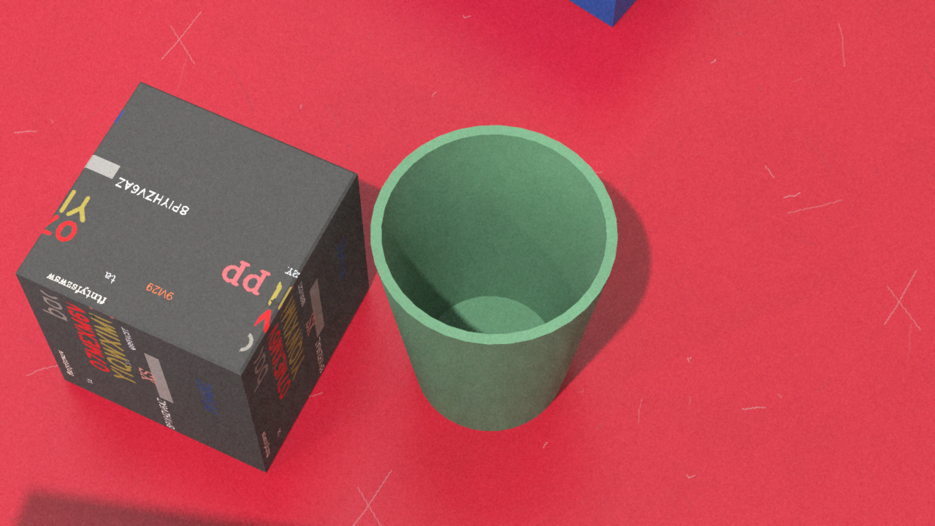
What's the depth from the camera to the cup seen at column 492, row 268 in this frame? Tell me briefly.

Around 0.602 metres.

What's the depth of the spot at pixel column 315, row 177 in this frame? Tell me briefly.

Around 0.552 metres.

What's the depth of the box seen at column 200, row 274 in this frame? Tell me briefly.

Around 0.538 metres.

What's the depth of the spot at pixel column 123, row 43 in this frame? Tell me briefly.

Around 0.663 metres.

